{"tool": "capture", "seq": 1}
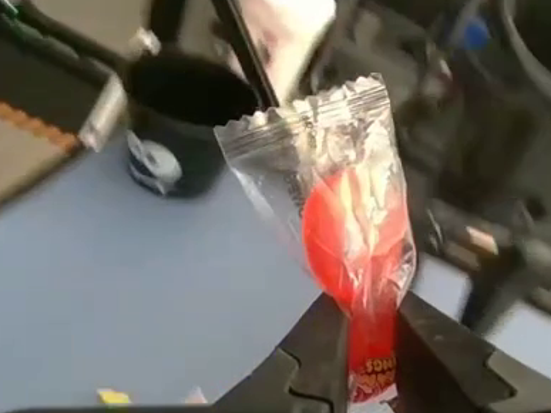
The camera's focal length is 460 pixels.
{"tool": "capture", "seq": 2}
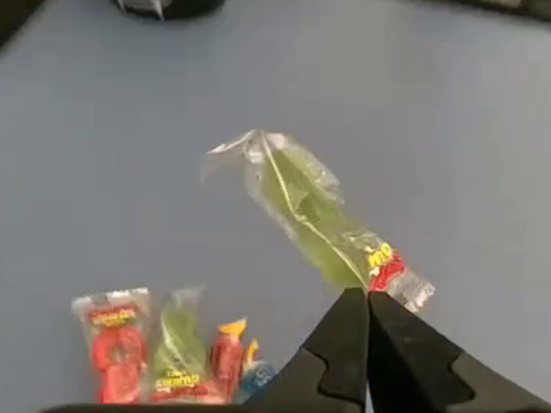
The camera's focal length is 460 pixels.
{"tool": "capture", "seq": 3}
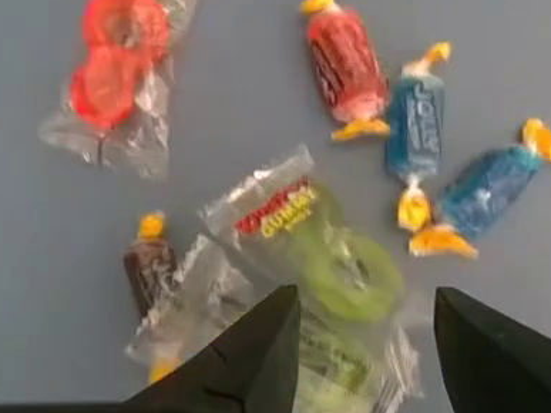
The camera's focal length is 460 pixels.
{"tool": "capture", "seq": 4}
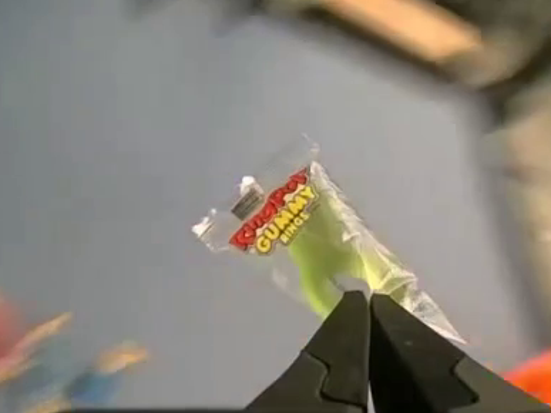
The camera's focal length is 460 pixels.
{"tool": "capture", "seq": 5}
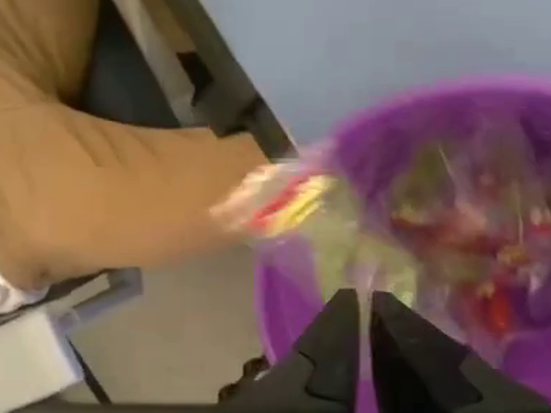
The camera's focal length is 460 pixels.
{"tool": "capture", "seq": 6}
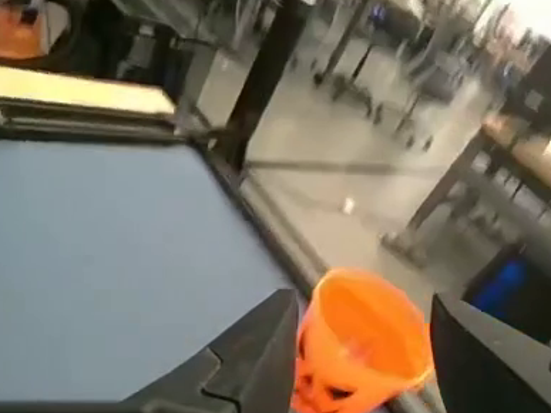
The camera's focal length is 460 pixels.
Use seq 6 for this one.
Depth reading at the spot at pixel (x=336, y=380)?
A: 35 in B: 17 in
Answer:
B
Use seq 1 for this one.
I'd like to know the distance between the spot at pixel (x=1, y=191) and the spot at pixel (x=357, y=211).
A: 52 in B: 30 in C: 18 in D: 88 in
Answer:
C
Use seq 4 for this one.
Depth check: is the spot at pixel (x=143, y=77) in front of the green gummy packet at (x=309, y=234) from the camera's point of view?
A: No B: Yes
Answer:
A
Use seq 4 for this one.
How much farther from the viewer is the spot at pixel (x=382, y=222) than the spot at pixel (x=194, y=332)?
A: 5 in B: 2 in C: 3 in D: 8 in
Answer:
A
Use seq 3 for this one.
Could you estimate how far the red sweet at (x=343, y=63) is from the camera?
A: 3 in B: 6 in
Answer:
B
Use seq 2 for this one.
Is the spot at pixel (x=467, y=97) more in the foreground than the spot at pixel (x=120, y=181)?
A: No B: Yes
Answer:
A
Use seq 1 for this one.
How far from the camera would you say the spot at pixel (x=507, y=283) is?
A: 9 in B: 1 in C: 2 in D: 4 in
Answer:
A
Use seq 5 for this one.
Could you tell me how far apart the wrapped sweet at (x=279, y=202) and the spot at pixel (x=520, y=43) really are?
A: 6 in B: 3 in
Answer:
A
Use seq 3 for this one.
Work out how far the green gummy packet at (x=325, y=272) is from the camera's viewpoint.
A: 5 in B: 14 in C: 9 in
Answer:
A
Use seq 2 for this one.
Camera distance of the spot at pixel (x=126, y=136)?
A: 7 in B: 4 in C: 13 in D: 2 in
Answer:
C
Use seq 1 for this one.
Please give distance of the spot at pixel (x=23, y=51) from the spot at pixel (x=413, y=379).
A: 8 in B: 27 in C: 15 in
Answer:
B
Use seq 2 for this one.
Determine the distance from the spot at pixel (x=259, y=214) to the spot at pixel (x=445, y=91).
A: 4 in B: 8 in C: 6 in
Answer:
B
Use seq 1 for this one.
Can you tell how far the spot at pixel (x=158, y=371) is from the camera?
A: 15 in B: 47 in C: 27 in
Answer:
A
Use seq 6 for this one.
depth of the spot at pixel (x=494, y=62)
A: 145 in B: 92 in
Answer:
A
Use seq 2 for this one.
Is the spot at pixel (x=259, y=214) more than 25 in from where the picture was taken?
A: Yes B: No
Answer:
B
